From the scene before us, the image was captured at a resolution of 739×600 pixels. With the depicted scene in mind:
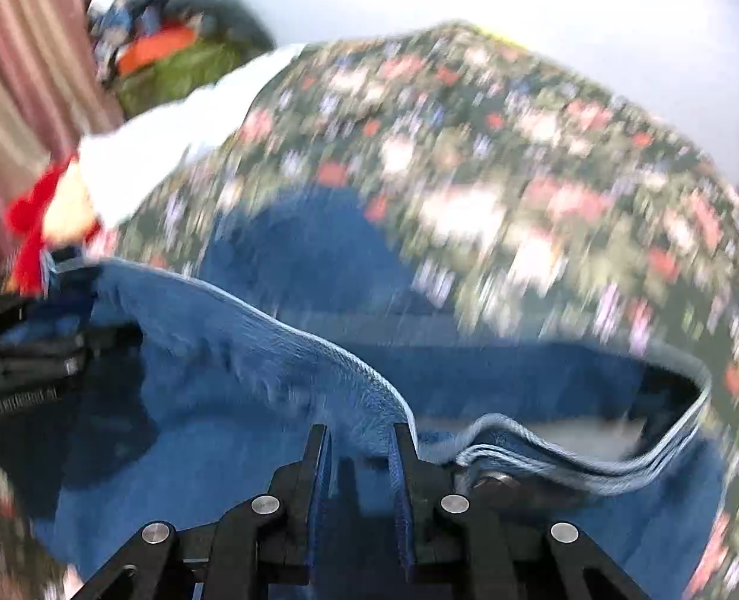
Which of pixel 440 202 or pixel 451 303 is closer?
pixel 451 303

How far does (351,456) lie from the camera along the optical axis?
117 mm

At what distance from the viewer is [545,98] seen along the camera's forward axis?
387mm

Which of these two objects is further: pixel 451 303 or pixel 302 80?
pixel 302 80

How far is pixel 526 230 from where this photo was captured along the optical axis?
0.615 feet

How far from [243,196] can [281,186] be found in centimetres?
3.7

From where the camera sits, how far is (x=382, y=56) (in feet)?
1.51

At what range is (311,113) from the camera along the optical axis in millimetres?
408

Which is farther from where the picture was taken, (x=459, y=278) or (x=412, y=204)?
(x=412, y=204)

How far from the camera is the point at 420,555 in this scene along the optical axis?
60 mm

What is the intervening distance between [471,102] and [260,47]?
1344 millimetres

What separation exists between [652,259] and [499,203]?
104 mm

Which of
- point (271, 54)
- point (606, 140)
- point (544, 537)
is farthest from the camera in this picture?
point (271, 54)

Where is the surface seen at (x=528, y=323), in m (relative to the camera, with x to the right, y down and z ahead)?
(0.077, 0.010, 0.165)

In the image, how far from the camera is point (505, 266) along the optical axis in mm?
181

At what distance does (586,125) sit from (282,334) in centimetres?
44.1

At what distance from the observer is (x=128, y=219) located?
31.0cm

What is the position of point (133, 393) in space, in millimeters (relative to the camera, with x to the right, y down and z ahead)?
(-126, 46, 159)

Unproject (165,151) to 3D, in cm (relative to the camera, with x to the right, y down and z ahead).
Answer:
(-29.0, -22.4, 43.8)

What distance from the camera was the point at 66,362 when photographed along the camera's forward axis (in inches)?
5.12

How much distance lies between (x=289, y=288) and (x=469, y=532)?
0.16 meters

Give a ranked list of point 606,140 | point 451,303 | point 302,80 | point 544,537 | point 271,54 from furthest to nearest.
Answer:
point 271,54 → point 302,80 → point 606,140 → point 451,303 → point 544,537

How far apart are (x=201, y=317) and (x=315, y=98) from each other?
15.19 inches
